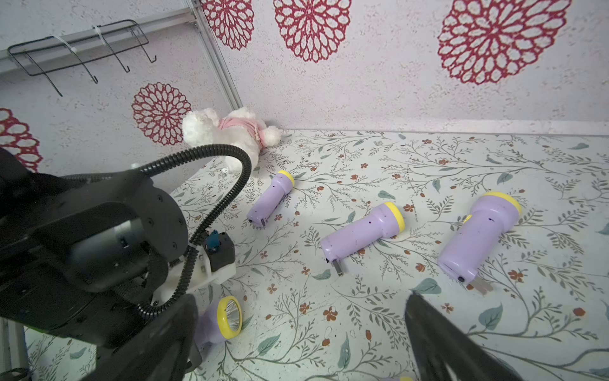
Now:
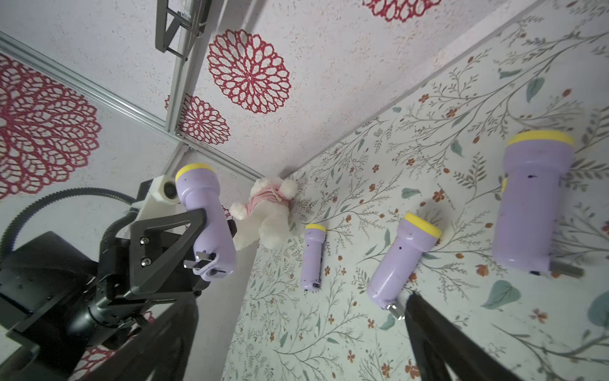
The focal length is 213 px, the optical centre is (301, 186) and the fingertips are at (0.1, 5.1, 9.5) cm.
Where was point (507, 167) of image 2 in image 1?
[475, 208]
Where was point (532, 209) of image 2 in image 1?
[481, 239]
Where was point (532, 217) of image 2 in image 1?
[479, 243]
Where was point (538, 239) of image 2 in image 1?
[476, 259]
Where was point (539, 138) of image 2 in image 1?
[507, 199]
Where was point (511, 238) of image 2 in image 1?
[461, 249]
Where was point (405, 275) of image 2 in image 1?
[360, 246]
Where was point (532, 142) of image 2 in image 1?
[502, 199]
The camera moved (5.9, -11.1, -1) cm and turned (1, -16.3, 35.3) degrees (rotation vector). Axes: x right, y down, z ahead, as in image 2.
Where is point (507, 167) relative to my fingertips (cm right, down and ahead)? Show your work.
Match in image 1: (475, 208)
Lens distortion: small
Without the rotation = (475, 208) rotated by (-1, 16.3, -35.3) degrees = (578, 56)
Disparity in y = 56 - 167 = -111 px
Pixels from centre = 56 - 186 = -130 px
Depth = (focal length * move down - pixels from centre * move ahead) / disparity = (213 * (-11.1) - (-130) * (-1)) / (-111) = (-2364.3 - 130) / (-111) = -2494.3 / (-111) = 22.5 cm
Right of the camera = (x - centre x) * depth / focal length = (507 - 301) * 22.5 / 213 = 21.8 cm
Down from the camera = (y - centre y) * depth / focal length = (167 - 186) * 22.5 / 213 = -2.0 cm
From the fingertips = (right, down, depth) - fingertips = (21.8, -2.0, 22.5) - (0.1, 5.1, 9.5) = (21.7, -7.1, 13.0) cm
Would closing now pinch that exact spot? no
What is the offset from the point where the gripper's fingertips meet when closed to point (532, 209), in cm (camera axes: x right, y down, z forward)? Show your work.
Match in image 1: (481, 239)
Lens distortion: small
Without the rotation = (481, 239) rotated by (-1, 16.3, -35.3) degrees = (618, 83)
Disparity in y = 83 - 209 = -126 px
Pixels from centre = 83 - 186 = -103 px
Depth = (focal length * move down - pixels from centre * move ahead) / disparity = (213 * (-11.1) - (-103) * (-1)) / (-126) = (-2364.3 - 103) / (-126) = -2467.3 / (-126) = 19.6 cm
Right of the camera = (x - centre x) * depth / focal length = (532 - 301) * 19.6 / 213 = 21.3 cm
Down from the camera = (y - centre y) * depth / focal length = (209 - 186) * 19.6 / 213 = 2.1 cm
From the fingertips = (right, down, depth) - fingertips = (21.3, 2.1, 19.6) - (0.1, 5.1, 9.5) = (21.2, -3.0, 10.1) cm
Would closing now pinch that exact spot? no
